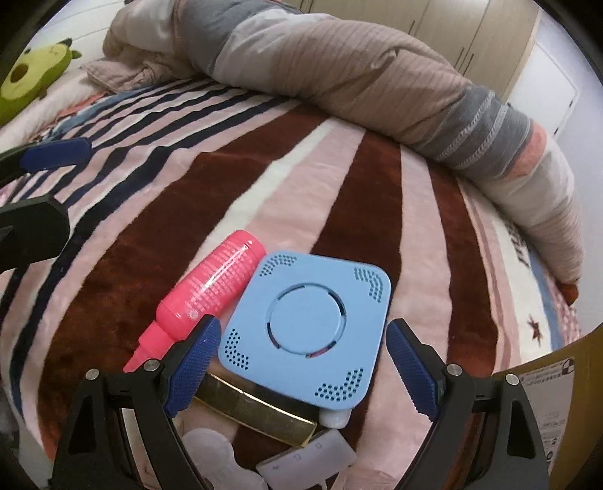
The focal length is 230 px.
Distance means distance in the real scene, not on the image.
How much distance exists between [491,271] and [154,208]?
38.7cm

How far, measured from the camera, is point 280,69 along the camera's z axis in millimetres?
319

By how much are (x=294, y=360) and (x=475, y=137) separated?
424mm

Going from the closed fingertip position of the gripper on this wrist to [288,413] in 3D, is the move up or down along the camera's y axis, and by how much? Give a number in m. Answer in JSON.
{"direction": "down", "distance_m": 0.047}

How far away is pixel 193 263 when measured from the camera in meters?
0.153

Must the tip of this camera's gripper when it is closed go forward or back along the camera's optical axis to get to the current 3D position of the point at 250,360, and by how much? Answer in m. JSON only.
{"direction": "back", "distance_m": 0.027}

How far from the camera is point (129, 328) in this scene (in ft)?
0.378

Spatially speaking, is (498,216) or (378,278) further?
(498,216)

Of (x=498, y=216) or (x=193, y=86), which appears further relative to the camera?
(x=193, y=86)

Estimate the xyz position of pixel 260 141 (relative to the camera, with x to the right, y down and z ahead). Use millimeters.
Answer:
(-52, -152, 276)

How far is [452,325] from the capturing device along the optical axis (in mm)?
162

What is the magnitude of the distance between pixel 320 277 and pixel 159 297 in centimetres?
10.7

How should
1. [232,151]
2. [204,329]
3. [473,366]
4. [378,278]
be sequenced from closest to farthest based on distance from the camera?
[204,329]
[378,278]
[473,366]
[232,151]

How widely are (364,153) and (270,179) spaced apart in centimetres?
17.9

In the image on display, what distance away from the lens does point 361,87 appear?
0.323m

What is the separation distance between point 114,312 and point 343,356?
0.148 m

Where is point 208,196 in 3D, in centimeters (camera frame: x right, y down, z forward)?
(-8.2, -5.4, 19.1)

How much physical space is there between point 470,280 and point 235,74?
0.530 metres

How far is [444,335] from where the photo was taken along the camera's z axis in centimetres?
15.6

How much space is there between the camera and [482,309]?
181 mm

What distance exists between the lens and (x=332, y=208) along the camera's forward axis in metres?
0.213

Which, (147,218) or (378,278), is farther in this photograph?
(147,218)

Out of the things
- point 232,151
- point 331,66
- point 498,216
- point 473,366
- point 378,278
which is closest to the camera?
point 378,278

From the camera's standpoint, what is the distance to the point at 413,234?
21.8 centimetres

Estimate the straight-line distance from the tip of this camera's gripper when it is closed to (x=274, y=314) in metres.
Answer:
0.020

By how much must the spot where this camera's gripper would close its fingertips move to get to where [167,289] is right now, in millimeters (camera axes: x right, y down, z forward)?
(-92, -15, 9)

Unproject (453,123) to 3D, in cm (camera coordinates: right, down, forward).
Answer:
(26.0, -22.8, 28.0)
